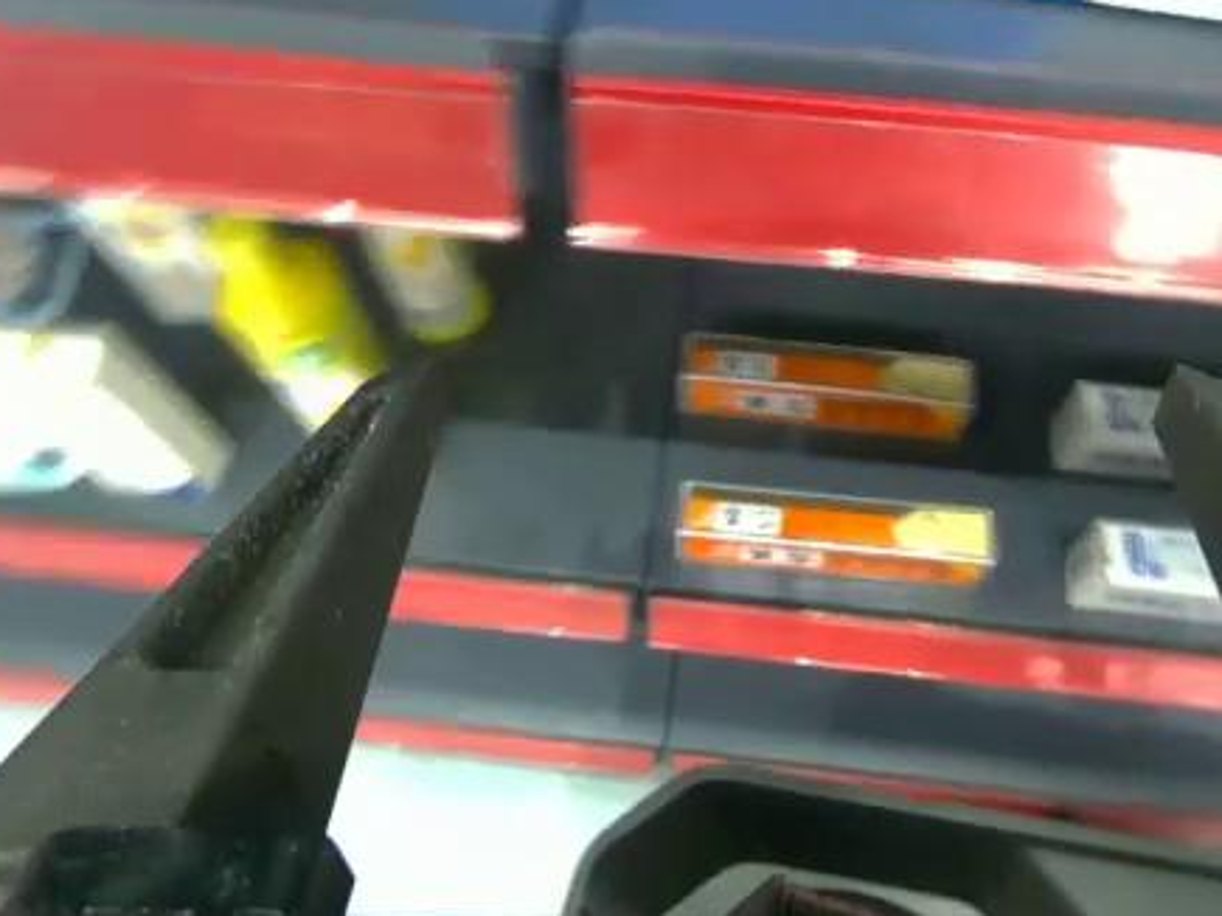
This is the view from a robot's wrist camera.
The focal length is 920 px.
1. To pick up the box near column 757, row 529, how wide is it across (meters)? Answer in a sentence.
Side to side, the width of the box near column 757, row 529 is about 0.048 m.
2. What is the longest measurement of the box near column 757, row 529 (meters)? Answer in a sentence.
The actual length of the box near column 757, row 529 is close to 0.188 m.
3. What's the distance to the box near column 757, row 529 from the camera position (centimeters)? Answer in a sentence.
The box near column 757, row 529 is at a depth of 55.6 cm.
